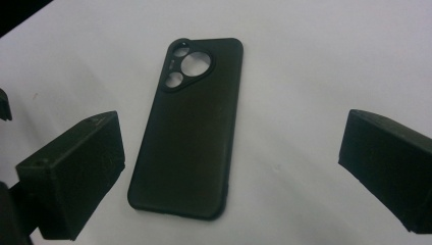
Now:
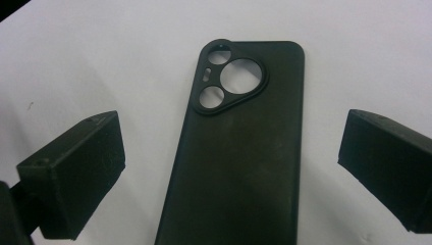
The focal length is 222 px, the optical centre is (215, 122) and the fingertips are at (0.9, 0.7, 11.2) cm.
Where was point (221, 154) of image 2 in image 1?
[179, 118]
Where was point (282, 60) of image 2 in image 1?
[226, 51]
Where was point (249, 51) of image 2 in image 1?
[202, 46]
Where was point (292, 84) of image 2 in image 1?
[232, 67]
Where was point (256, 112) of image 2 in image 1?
[205, 88]
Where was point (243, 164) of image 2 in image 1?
[195, 123]
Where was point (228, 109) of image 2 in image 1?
[186, 87]
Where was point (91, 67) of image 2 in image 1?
[85, 65]
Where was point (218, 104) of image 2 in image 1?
[178, 84]
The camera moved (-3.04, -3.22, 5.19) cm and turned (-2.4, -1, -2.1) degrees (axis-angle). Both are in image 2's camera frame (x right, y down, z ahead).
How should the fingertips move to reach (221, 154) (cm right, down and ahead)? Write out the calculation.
Match in image 1: (179, 118)
Lens distortion: small
Without the rotation = (179, 118) rotated by (2.4, 1, 2.1) degrees = (183, 107)
Parallax in y = 107 - 154 = -47 px
Pixels from centre = 107 - 122 = -15 px
Depth = (focal length · move down - pixels from centre · move ahead) / parallax = (222 · (-3.22) - (-15) · 5.19) / (-47) = (-714.84 - (-77.85)) / (-47) = -636.99 / (-47) = 13.6 cm
Right of the camera = (x - centre x) · depth / focal length = (221 - 215) · 13.6 / 222 = 0.4 cm
Down from the camera = (y - centre y) · depth / focal length = (154 - 122) · 13.6 / 222 = 2.0 cm
Offset = (right, down, depth) - fingertips = (0.4, 2.0, 13.6) - (0.9, 0.7, 11.2) = (-0.5, 1.3, 2.4) cm
Between the fingers? no
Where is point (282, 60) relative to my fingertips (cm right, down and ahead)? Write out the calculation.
Match in image 1: (226, 51)
Lens distortion: small
Without the rotation = (226, 51) rotated by (2.4, 1, 2.1) degrees = (233, 41)
Parallax in x = 233 - 282 = -49 px
Pixels from centre = 233 - 215 = 18 px
Depth = (focal length · move right - pixels from centre · move ahead) / parallax = (222 · (-3.04) - 18 · 5.19) / (-49) = (-674.88 - 93.42) / (-49) = -768.3 / (-49) = 15.7 cm
Right of the camera = (x - centre x) · depth / focal length = (282 - 215) · 15.7 / 222 = 4.7 cm
Down from the camera = (y - centre y) · depth / focal length = (60 - 122) · 15.7 / 222 = -4.4 cm
Offset = (right, down, depth) - fingertips = (4.7, -4.4, 15.7) - (0.9, 0.7, 11.2) = (3.8, -5.1, 4.5) cm
Between the fingers? no
